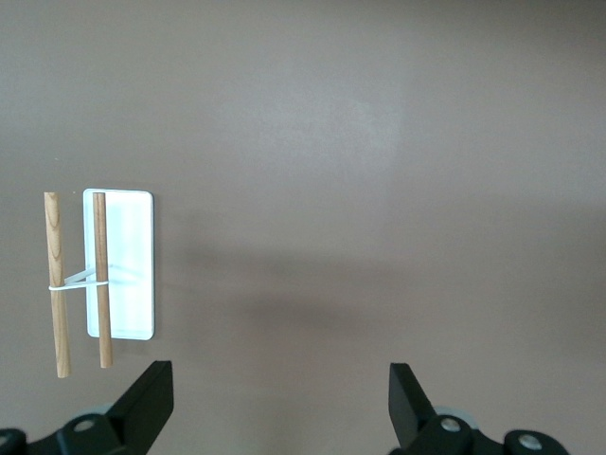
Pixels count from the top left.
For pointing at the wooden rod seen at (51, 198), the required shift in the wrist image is up.
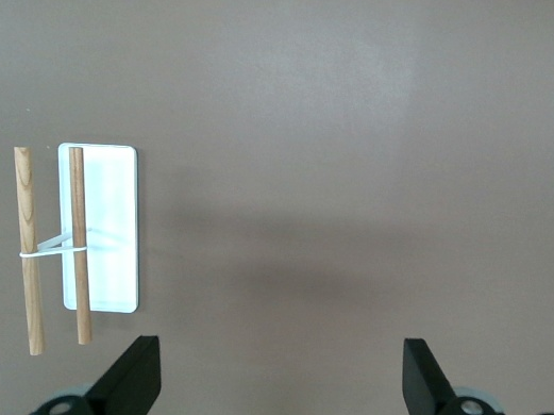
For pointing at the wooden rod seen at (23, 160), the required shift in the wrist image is up.
